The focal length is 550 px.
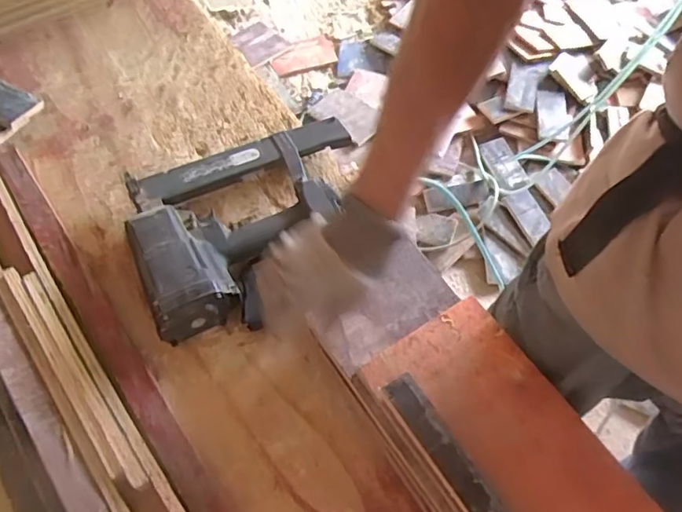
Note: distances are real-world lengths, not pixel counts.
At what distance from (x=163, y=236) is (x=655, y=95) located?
1.63m

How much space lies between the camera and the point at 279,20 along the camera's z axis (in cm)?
185.8

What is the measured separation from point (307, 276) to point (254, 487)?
0.23m

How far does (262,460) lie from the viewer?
57.2 cm

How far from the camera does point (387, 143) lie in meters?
0.44

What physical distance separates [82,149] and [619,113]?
4.984 ft

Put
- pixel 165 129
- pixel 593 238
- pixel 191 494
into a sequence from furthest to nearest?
pixel 165 129
pixel 191 494
pixel 593 238

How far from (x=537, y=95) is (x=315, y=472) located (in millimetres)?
1434

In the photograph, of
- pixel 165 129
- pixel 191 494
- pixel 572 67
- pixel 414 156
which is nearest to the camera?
pixel 414 156

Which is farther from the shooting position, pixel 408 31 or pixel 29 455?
pixel 29 455

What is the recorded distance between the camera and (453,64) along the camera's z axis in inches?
16.06

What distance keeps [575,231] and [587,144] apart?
130.5cm

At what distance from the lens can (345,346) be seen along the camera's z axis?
0.56 meters

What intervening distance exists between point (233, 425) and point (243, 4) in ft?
5.54

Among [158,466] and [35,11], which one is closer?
[158,466]

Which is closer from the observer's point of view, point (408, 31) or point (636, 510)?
point (408, 31)

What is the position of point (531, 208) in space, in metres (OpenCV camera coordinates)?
(0.506, -0.126, 1.461)

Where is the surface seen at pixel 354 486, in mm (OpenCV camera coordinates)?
(14, 240, 572)

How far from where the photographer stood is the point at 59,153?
29.15 inches

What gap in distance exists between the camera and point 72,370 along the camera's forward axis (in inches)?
22.52

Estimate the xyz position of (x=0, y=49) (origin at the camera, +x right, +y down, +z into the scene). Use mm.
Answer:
(-515, -313, 832)

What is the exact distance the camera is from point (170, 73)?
32.77 inches

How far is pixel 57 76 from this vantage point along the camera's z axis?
2.644ft
